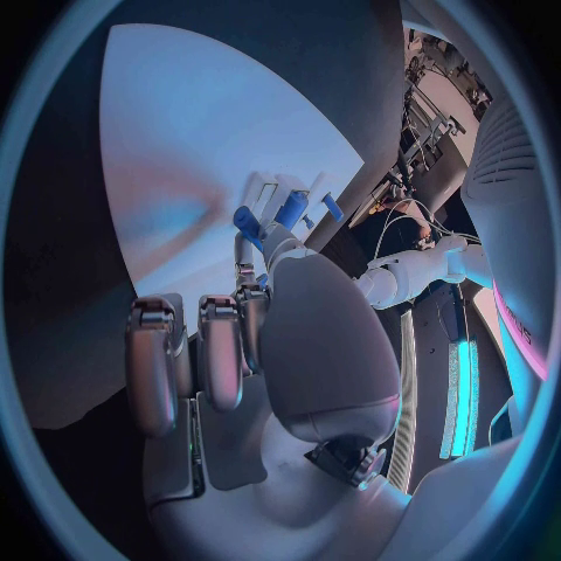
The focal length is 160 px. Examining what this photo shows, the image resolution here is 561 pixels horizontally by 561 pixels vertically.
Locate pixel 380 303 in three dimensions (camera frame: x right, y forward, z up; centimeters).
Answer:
(26.7, 35.3, -4.7)

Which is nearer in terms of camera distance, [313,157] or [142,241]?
[142,241]

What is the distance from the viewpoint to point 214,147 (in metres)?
0.08

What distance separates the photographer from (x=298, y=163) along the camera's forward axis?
0.15 metres

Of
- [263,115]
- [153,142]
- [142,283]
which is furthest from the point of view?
[142,283]

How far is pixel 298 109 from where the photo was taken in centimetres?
9.4

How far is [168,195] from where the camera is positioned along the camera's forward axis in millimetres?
83

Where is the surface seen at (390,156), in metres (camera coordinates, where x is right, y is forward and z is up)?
(0.368, 0.368, 0.321)

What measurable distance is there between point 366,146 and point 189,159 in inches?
11.51

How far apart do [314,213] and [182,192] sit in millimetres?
245

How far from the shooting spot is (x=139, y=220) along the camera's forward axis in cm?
7.6

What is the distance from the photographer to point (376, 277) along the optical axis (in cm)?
34.9

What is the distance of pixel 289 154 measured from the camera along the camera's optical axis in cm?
13.0

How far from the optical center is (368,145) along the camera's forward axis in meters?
0.22

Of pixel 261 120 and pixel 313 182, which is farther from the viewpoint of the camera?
pixel 313 182

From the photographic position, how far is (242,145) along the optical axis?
9.4 cm

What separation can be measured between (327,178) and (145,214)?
0.759ft

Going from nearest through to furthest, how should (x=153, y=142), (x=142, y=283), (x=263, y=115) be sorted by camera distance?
(x=153, y=142), (x=263, y=115), (x=142, y=283)

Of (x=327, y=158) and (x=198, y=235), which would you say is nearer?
(x=198, y=235)

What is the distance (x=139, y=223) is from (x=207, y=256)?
8.7cm

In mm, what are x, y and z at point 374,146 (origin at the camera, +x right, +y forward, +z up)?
(202, 242, 220)

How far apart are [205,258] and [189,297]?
65 mm

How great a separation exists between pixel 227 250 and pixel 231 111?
130 millimetres
